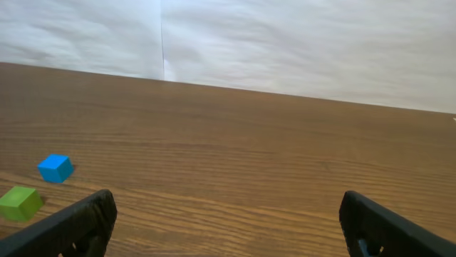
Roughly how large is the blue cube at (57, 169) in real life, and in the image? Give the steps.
Actual size ≈ 3.8 cm
Edges: (47, 158), (65, 179)
Size in the image = √((65 - 47)² + (179 - 158)²) = 28 px
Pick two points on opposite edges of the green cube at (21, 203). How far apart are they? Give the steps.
Actual size ≈ 3.7 cm
Edges: (21, 187), (21, 220)
Size in the image = 220 - 187 = 33 px
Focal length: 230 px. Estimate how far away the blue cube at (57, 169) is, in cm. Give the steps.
Depth = focal length × actual size / size in the image = 230 × 3.8 / 28 = 31.2 cm
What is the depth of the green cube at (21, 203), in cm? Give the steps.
Depth = focal length × actual size / size in the image = 230 × 3.7 / 33 = 25.8 cm
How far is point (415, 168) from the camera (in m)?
0.408
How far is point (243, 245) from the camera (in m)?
0.262
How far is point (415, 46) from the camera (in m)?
0.536
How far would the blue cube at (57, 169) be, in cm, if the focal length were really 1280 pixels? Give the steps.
Depth = focal length × actual size / size in the image = 1280 × 3.8 / 28 = 173.7 cm
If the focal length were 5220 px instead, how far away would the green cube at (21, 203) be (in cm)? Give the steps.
Depth = focal length × actual size / size in the image = 5220 × 3.7 / 33 = 585.3 cm
